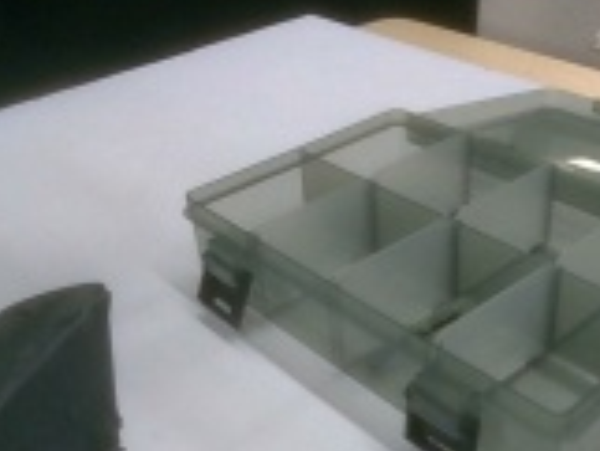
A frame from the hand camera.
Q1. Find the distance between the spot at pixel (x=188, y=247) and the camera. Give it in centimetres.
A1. 39.3cm

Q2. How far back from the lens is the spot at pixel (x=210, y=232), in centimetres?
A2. 33.7cm

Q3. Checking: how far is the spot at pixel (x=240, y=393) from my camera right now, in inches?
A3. 11.8in

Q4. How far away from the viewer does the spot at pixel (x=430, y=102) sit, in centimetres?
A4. 52.7cm

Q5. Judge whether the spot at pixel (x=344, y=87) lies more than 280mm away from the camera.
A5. yes

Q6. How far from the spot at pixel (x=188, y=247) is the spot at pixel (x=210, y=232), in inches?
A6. 2.3in

